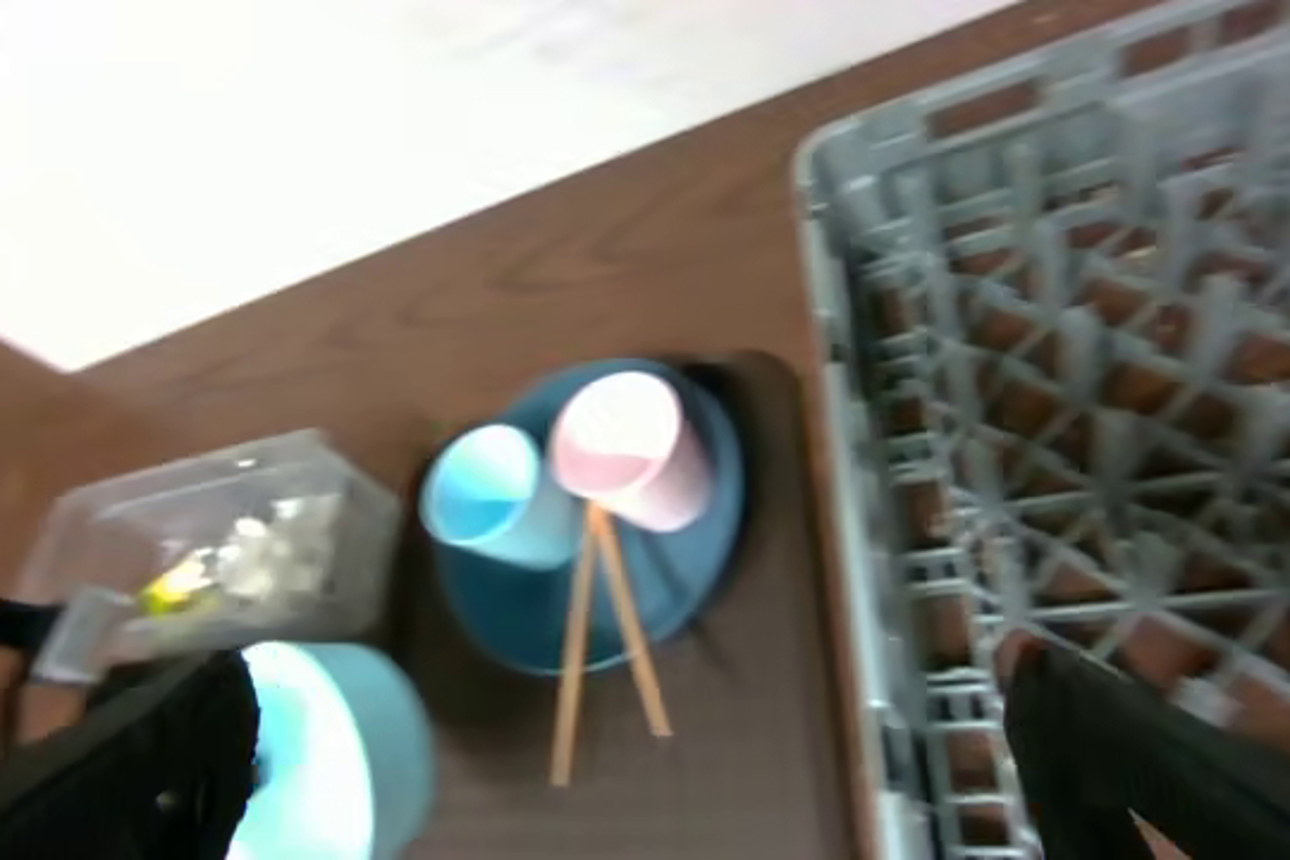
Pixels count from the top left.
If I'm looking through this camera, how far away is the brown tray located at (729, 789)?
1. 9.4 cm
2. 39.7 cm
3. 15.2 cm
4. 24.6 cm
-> 2.
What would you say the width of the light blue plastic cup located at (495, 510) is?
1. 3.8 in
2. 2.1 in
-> 1.
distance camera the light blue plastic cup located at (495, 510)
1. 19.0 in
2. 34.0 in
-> 1.
